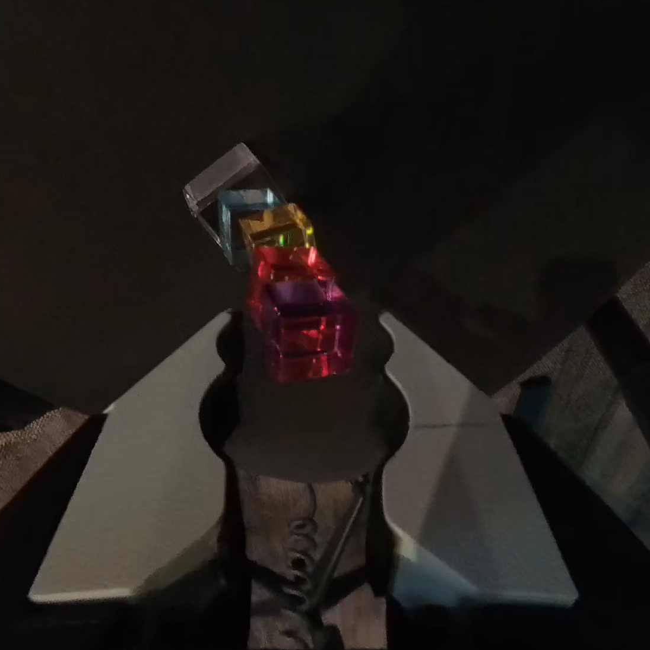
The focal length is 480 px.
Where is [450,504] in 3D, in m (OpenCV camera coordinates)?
(0.019, 0.029, 0.074)

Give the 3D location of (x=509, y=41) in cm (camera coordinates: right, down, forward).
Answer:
(9.3, -14.2, 26.0)

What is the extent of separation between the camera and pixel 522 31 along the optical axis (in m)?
0.260

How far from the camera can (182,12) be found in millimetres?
206

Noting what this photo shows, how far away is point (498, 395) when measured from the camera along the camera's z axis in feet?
3.948

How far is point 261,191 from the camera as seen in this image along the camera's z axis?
0.714ft

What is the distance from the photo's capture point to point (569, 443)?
4.764ft

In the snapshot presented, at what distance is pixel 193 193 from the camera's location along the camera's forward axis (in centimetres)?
23.4

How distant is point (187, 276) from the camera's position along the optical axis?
0.898 ft

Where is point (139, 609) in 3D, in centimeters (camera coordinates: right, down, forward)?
(-2.5, 3.8, 6.0)

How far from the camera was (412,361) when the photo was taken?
0.359 ft

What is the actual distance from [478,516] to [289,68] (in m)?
0.221

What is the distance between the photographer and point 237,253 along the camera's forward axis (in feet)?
0.695
